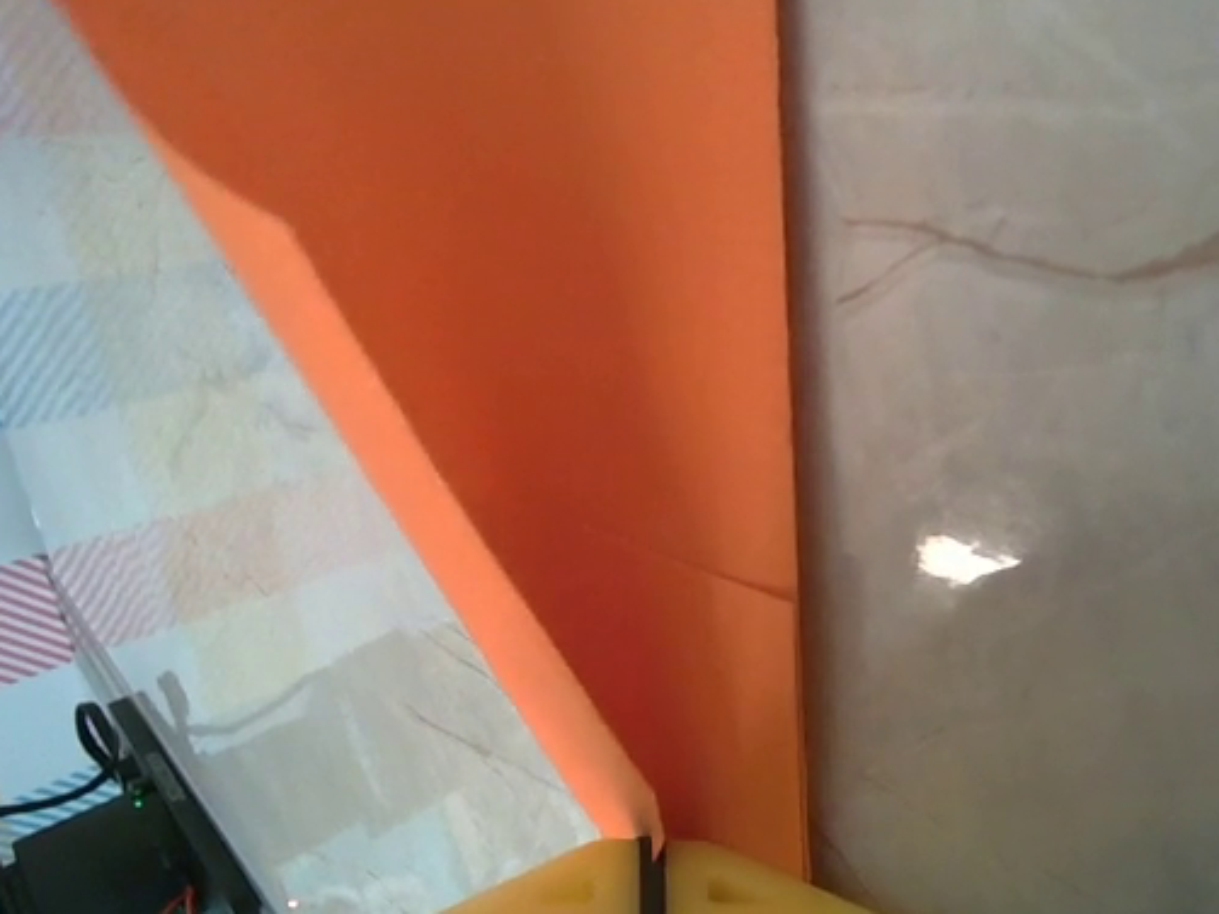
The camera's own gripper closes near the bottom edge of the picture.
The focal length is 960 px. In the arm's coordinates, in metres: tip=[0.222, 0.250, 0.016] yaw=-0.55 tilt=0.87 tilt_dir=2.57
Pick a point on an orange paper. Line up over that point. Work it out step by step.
Orange paper: at (483, 178)
Going straight down, the gripper lands at: (716, 853)
Gap right in the image ~ -0.015 m
Gap up in the image ~ 0.065 m
Image right, in the arm's axes = (cos(yaw), sin(yaw)) = (cos(-0.55), sin(-0.55)) = (0.853, -0.523)
Image up, in the arm's axes = (-sin(yaw), cos(yaw)) = (0.523, 0.853)
Move = gap right * image right + gap up * image up = -0.015 * (0.853, -0.523) + 0.065 * (0.523, 0.853) = (0.021, 0.063) m
Goal = tip + move = (0.222, 0.250) + (0.021, 0.063) = (0.243, 0.313) m
Distance to move = sqrt(0.021**2 + 0.063**2) = 0.066 m
Already lined up (within 0.02 m)? 0.066 >= 0.02, so no
